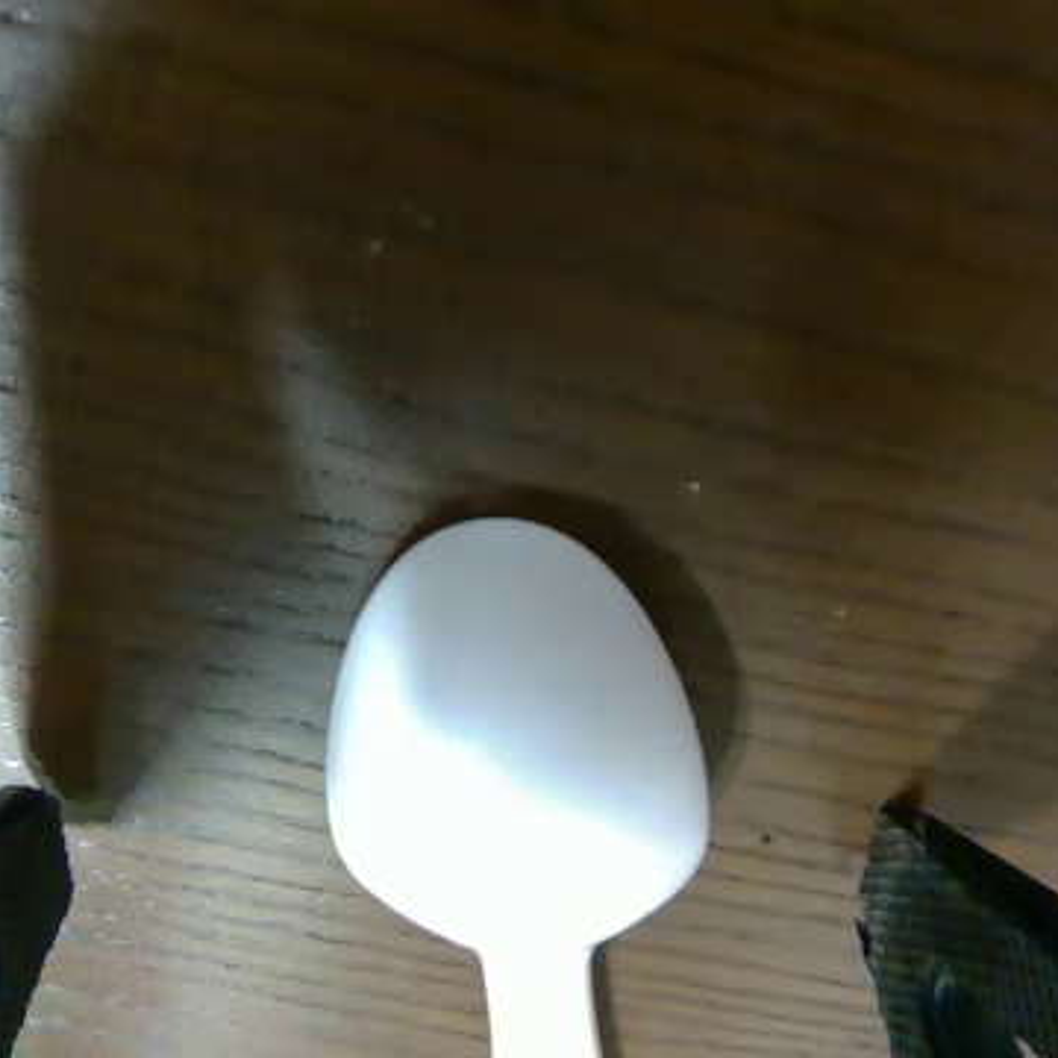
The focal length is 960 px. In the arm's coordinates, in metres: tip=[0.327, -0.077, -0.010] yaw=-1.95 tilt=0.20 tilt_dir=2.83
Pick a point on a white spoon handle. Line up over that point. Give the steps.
White spoon handle: pixel (539, 985)
Going straight down, the gripper lands at: (453, 875)
Error right in the image ≈ 0.010 m
Error up in the image ≈ -0.025 m
Image right, in the arm's axes = (cos(yaw), sin(yaw)) = (cos(-1.95), sin(-1.95)) = (-0.370, -0.929)
Image up, in the arm's axes = (-sin(yaw), cos(yaw)) = (0.929, -0.370)
Move = error right × image right + error up × image up = 0.010 × (-0.370, -0.929) + (-0.025) × (0.929, -0.370) = (-0.027, 0.000) m
Target = tip + move = (0.327, -0.077) + (-0.027, 0.000) = (0.300, -0.077) m
Distance to move = √((-0.027)² + 0.000²) = 0.027 m
Already lined up (within 0.02 m)? 0.027 ≥ 0.02, so no
